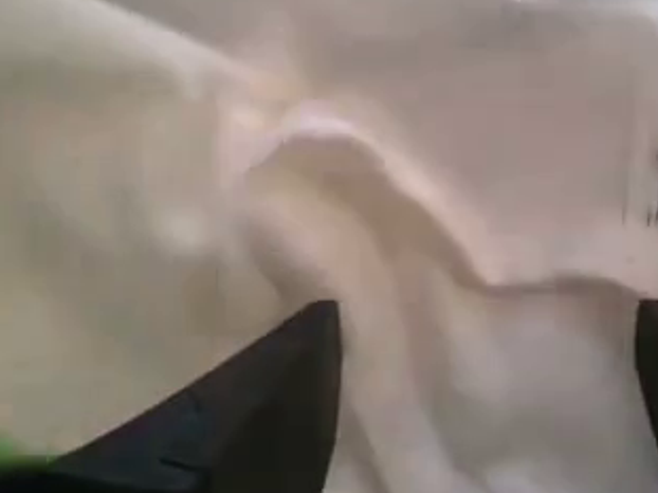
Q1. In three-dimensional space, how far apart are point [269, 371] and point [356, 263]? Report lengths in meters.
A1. 0.061 m

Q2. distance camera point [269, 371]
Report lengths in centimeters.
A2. 8.0 cm

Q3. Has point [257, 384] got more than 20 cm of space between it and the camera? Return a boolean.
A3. false

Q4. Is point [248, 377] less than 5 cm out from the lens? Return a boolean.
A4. false

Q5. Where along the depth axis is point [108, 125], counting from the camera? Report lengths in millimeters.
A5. 145 mm

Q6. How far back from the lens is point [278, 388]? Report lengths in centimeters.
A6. 7.6 cm

